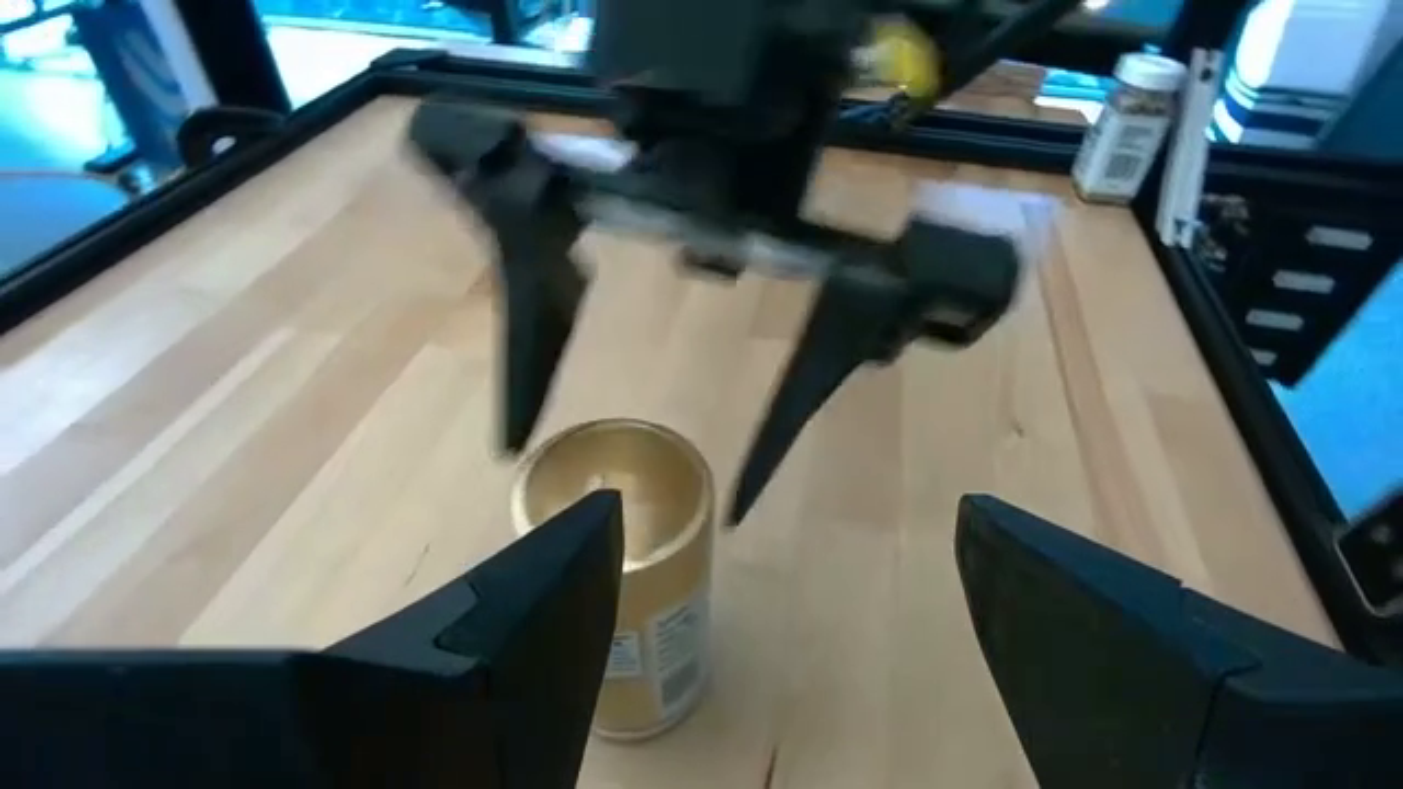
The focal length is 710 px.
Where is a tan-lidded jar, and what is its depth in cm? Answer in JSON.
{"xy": [625, 456], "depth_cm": 22.2}
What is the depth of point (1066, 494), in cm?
35.7
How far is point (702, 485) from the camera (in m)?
0.210
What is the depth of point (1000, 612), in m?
0.091
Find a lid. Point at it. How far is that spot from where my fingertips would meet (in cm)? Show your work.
Where the fingertips would meet: pixel (773, 526), depth ≈ 11.0 cm
Lid: pixel (1147, 73), depth ≈ 52.8 cm
Ahead = object depth - fingertip depth = 52.8 - 11.0 = 41.8 cm
Right of the fingertips ≈ 32.0 cm
Down from the fingertips ≈ -26.6 cm
Distance = sqrt(ahead^2 + right^2 + down^2) = sqrt(41.8^2 + 32.0^2 + (-26.6)^2) = 59.0 cm
